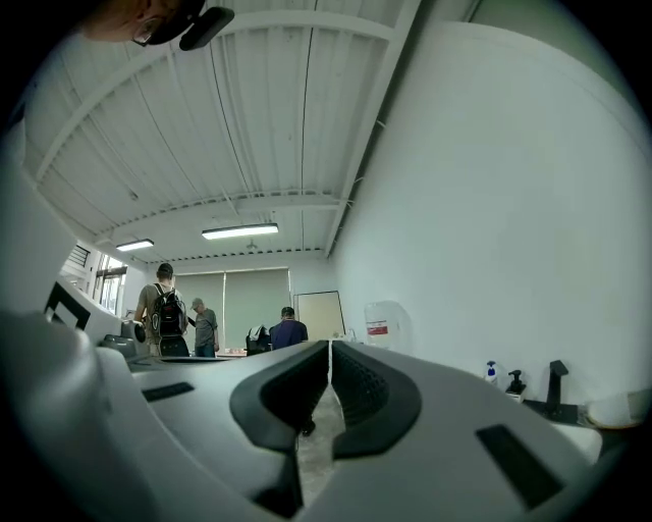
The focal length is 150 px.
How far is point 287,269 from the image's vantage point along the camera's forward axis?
373.9cm

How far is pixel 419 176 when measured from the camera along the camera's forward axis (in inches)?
33.34

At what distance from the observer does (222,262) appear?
140.41 inches

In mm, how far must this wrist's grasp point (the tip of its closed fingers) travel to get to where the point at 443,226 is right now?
924

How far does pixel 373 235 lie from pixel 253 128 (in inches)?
66.09

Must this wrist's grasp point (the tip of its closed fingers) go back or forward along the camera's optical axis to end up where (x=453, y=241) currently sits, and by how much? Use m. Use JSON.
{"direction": "forward", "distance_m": 0.550}

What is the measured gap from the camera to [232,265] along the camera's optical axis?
3579mm

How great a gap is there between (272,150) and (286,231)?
1713mm

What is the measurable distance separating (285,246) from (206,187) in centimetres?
213.3

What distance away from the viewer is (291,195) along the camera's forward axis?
2.108 metres

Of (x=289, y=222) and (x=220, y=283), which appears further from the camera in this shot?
(x=220, y=283)

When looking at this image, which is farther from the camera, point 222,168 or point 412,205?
point 222,168

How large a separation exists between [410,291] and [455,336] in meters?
0.462

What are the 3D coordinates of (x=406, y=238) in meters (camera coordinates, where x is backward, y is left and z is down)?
(-1.055, -0.586, -0.195)

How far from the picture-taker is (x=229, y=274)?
3.587m

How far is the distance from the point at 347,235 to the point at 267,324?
8.854 feet

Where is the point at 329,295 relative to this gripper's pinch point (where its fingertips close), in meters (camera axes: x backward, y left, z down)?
(-3.232, -0.037, 0.633)

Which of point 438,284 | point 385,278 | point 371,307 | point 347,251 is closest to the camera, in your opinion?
point 438,284

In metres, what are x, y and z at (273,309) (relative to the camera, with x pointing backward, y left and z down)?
(-3.427, 1.295, 1.071)

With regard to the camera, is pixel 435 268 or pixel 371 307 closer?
pixel 435 268

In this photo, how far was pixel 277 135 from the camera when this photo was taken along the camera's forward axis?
125.6 centimetres

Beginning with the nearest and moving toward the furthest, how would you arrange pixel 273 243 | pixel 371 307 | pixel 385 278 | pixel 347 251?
pixel 371 307
pixel 385 278
pixel 347 251
pixel 273 243

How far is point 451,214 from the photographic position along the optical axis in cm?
64.9

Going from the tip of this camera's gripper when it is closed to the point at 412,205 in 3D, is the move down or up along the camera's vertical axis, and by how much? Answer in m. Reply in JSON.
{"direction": "up", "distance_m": 0.469}

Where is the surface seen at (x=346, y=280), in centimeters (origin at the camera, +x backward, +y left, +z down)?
(-274.1, -33.8, 30.3)

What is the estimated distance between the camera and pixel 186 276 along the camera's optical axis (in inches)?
133.73

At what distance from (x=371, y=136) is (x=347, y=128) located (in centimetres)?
30.1
